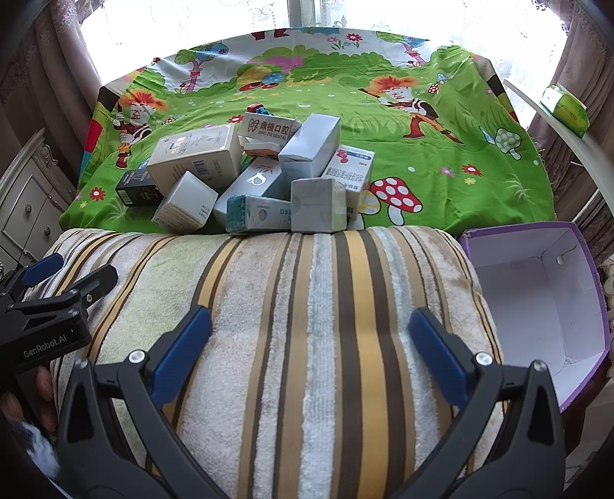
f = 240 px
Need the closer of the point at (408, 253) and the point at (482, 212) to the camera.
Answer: The point at (408, 253) and the point at (482, 212) differ in depth, and the closer of them is the point at (408, 253).
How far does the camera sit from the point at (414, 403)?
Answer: Measured from the camera, the point at (414, 403) is 2.9 inches away.
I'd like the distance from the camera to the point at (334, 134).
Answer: The z-distance from the camera to the point at (334, 134) is 9.0 inches.
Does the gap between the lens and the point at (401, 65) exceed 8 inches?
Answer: yes
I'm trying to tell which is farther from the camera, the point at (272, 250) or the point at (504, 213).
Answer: For the point at (272, 250) versus the point at (504, 213), the deeper object is the point at (504, 213).
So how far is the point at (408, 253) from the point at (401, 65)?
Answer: As the crow flies, the point at (408, 253) to the point at (401, 65) is 22.0 inches.
